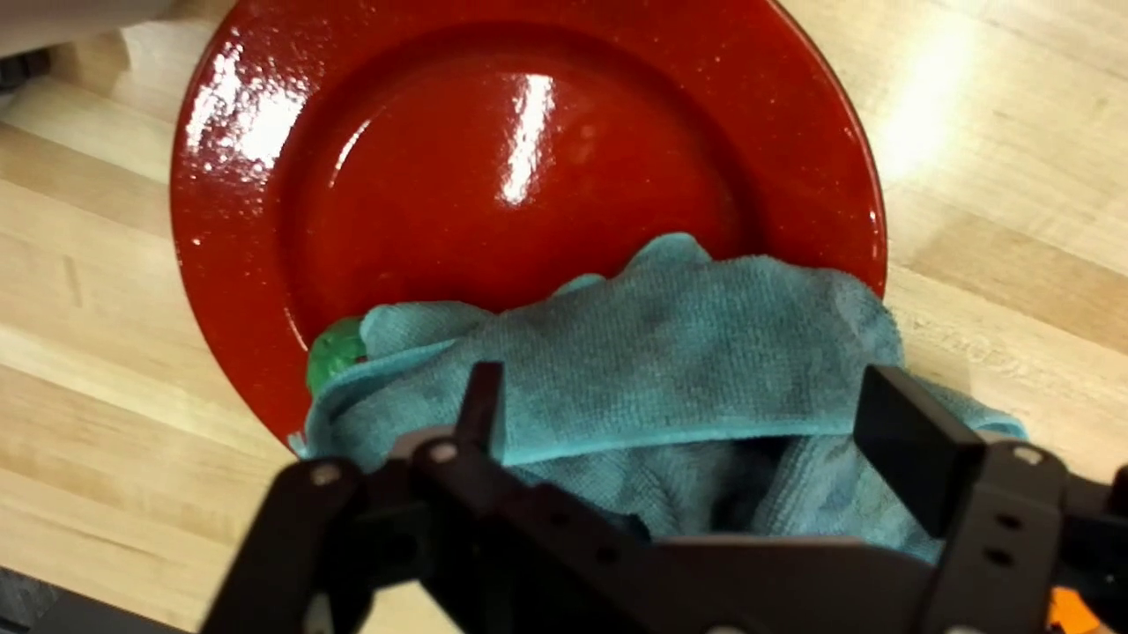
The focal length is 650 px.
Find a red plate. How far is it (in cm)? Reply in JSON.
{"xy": [444, 148], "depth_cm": 23.5}
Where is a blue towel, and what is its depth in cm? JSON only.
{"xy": [687, 362], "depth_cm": 19.5}
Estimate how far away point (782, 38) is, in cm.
18.7
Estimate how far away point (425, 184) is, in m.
0.242
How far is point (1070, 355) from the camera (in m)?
0.243
